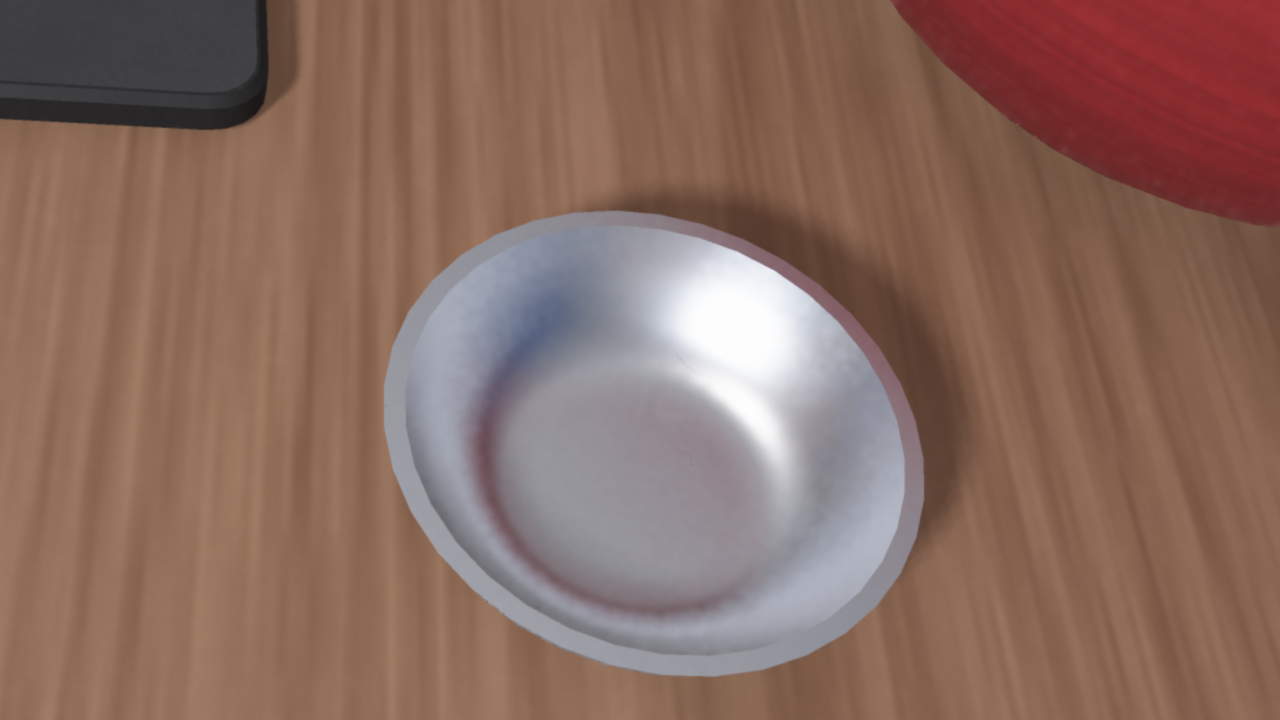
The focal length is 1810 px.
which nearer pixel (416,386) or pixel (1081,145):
pixel (416,386)
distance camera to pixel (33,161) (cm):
28.6
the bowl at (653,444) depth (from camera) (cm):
27.7
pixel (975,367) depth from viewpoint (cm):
30.7
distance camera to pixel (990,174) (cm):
33.6
